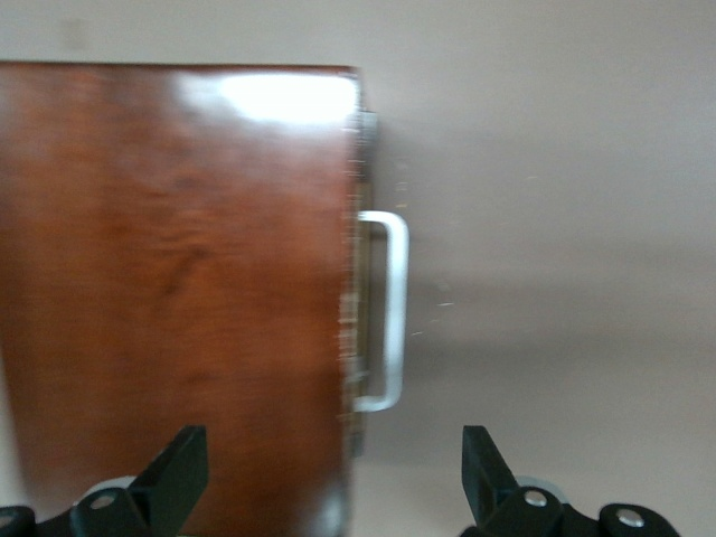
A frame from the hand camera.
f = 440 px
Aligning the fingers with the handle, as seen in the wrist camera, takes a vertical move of 54 mm up.
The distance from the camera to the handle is 342 mm.
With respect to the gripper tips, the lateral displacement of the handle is 38 mm to the right.
